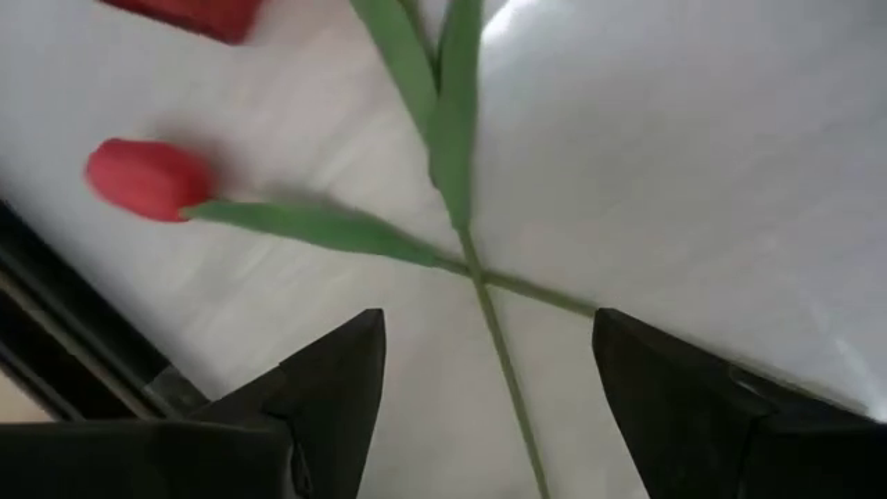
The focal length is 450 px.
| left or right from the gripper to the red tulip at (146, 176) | left |
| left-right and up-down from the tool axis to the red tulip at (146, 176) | left: 0.128 meters / up: 0.024 meters |
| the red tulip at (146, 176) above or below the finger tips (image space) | above |
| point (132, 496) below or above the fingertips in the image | below |
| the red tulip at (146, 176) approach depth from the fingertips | 0.077 meters |
